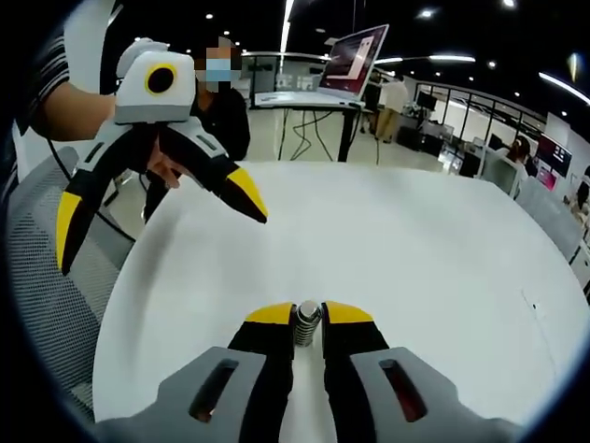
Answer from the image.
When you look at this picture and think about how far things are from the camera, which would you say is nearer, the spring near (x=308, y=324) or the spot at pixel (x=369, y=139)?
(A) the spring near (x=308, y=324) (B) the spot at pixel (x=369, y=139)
A
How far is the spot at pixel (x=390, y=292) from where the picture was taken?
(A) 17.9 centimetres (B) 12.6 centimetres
A
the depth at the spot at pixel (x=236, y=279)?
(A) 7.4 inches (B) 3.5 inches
A
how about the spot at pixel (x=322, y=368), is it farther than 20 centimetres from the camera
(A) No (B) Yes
A
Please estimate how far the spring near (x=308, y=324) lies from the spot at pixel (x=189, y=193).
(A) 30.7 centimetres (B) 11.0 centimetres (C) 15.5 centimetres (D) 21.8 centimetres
A
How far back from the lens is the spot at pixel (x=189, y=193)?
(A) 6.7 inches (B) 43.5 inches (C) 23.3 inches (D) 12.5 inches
D
